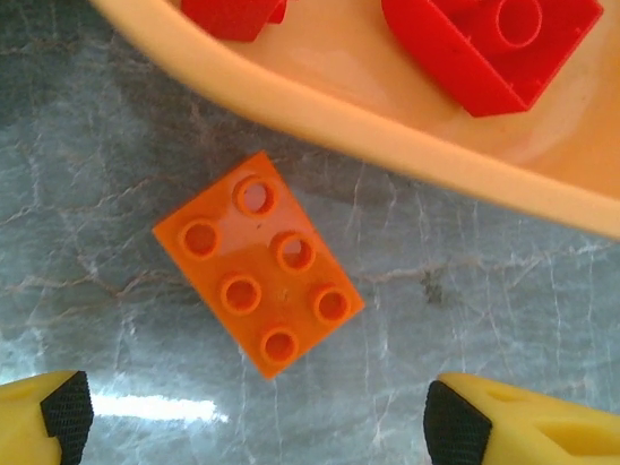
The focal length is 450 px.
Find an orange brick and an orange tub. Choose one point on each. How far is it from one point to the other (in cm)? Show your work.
Orange brick: at (243, 242), depth ≈ 10.5 cm
Orange tub: at (327, 76), depth ≈ 11.8 cm
Offset across the image ≈ 4.9 cm
Depth offset = 11.8 − 10.5 = 1.3 cm
Total distance = √(offset across the image² + depth offset²) = √(4.9² + 1.3²) = 5.1 cm
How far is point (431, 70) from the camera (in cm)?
11.7
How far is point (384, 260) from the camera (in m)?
0.13
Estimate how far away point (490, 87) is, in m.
0.11
